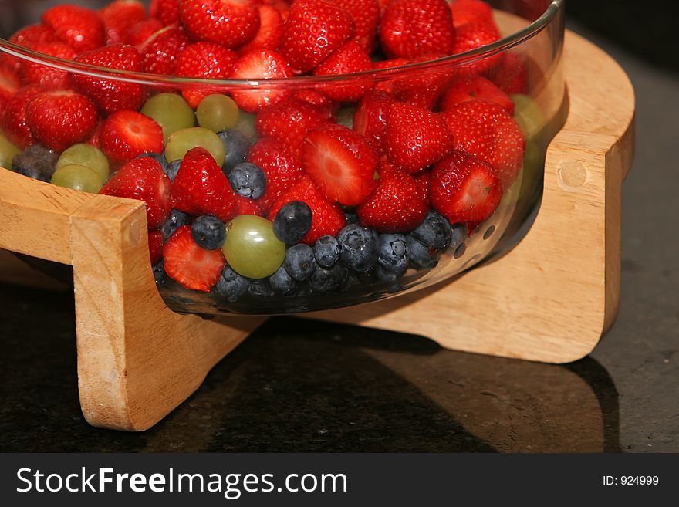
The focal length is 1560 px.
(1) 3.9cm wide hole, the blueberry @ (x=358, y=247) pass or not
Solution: Yes
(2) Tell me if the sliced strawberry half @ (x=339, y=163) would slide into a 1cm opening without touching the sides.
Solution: No
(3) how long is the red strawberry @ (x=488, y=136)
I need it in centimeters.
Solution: 3.3
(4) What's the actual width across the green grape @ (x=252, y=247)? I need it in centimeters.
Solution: 1.9
